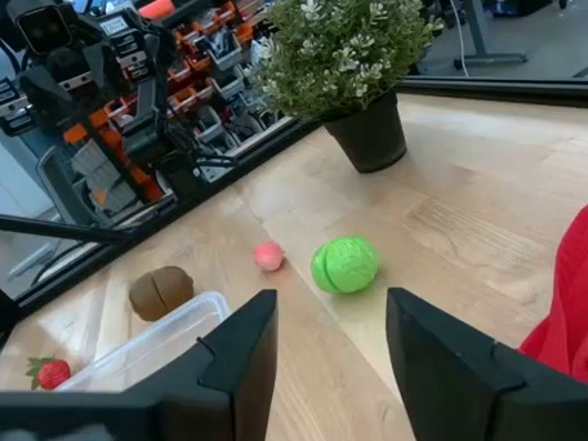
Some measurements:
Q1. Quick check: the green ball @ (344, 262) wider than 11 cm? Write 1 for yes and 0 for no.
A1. 0

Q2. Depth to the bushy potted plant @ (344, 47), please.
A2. The bushy potted plant @ (344, 47) sits 37.6 cm from the camera.

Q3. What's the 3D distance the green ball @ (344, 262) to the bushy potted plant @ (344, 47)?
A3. The actual distance between the green ball @ (344, 262) and the bushy potted plant @ (344, 47) is close to 20.1 cm.

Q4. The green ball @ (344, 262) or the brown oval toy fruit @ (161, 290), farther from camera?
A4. In this photo, of the green ball @ (344, 262) and the brown oval toy fruit @ (161, 290), the more distant one is the brown oval toy fruit.

